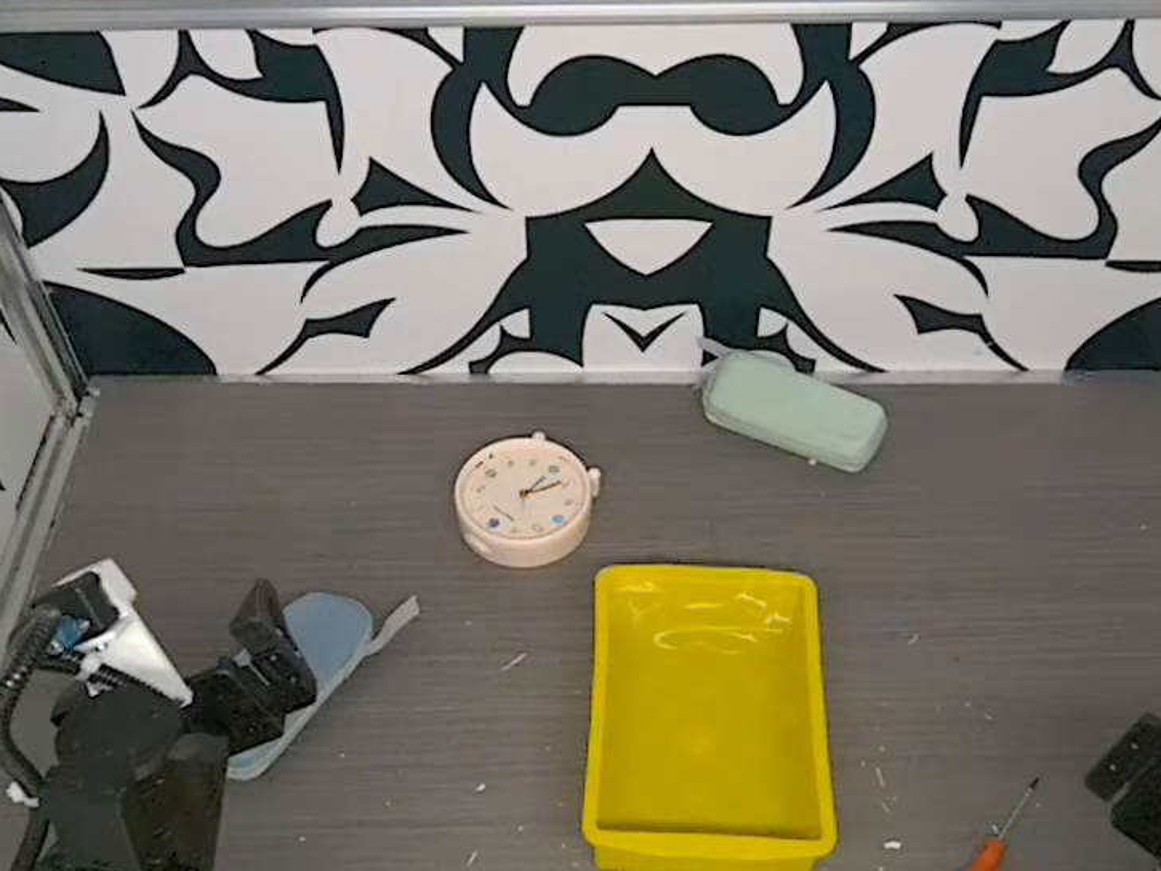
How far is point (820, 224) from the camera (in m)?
1.146
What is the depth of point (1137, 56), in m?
1.020
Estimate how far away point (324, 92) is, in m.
1.037
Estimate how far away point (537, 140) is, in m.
1.074
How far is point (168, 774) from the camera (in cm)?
57.5
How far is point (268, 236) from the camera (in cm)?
115.5
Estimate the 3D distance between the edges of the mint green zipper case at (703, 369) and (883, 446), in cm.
19.3
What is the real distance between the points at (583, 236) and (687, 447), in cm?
22.5
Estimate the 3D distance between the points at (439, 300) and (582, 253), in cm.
15.3
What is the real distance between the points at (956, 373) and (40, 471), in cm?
94.7
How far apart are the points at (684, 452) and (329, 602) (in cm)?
37.0
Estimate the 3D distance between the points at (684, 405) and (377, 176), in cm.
37.0
